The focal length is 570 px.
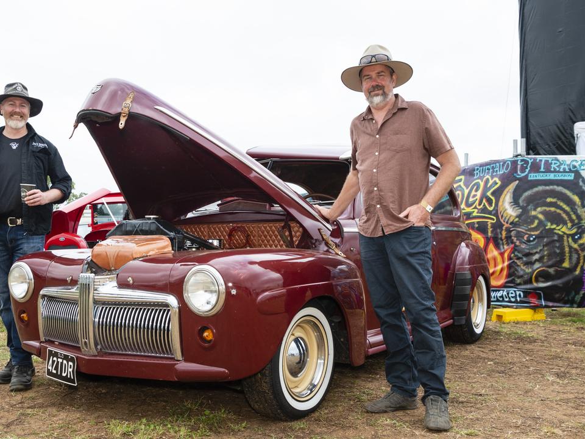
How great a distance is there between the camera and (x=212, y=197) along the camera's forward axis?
405 cm

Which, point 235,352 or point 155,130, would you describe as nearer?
point 235,352

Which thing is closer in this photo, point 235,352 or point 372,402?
point 235,352

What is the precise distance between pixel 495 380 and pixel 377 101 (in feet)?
7.18

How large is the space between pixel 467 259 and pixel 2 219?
366cm

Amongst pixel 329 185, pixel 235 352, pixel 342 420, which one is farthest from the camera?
pixel 329 185

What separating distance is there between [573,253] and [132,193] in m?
5.43

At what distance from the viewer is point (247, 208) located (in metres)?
4.12

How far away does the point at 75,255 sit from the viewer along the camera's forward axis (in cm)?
341

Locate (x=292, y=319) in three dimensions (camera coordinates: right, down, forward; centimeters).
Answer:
(0, 51, 291)

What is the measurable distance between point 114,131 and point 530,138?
41.0 ft

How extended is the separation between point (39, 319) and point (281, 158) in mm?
2035

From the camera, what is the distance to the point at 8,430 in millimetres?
2903

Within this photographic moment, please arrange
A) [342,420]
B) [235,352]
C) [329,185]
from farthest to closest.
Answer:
[329,185] → [342,420] → [235,352]

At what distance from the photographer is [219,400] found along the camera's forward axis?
346 cm

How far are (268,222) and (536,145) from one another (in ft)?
37.6

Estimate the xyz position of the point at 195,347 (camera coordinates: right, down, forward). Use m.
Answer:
(-0.46, 0.61, 2.66)

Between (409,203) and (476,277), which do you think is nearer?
(409,203)

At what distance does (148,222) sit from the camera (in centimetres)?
356

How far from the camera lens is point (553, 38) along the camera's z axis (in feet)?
43.6

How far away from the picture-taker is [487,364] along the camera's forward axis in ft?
14.8

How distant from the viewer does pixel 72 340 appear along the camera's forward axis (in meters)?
3.04

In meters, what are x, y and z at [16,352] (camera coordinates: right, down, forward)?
(-1.85, 0.89, 3.73)
